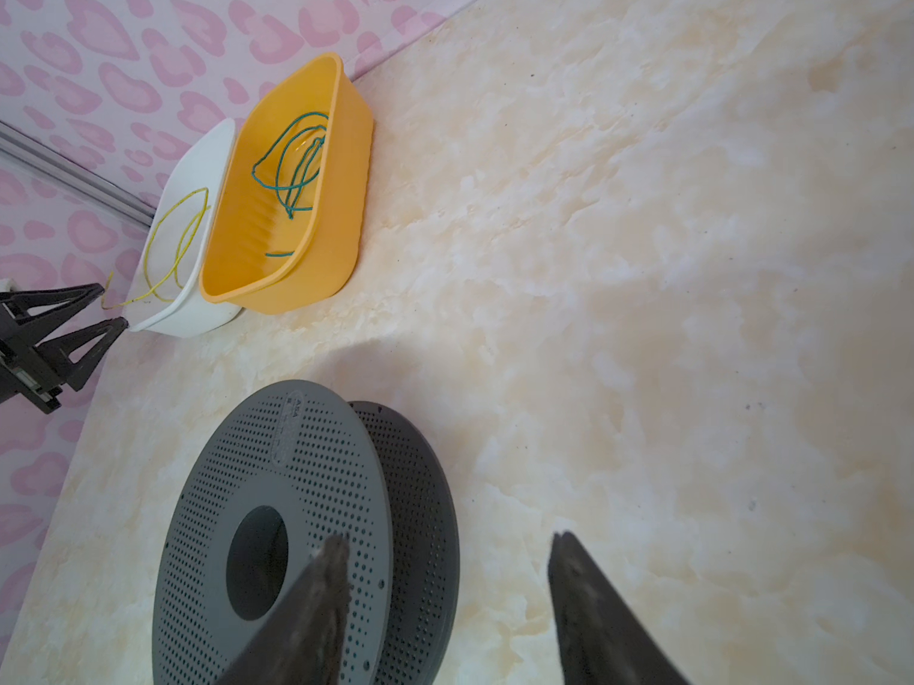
(1) After the gripper moves 20 centimetres in its pointing direction, are the fingertips beyond the point level with the dark grey perforated spool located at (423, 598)? Yes or no?
Solution: yes
(2) Would you say my fingertips are to the left of the orange bin located at (307, 278)? Yes or no?
Solution: no
(3) Considering only the image's vertical axis, to reach the dark grey perforated spool, which way does the orange bin located at (307, 278) need to move?
Solution: down
(4) Going sideways, which direction moves the gripper away from the dark grey perforated spool: right or left?
Solution: right
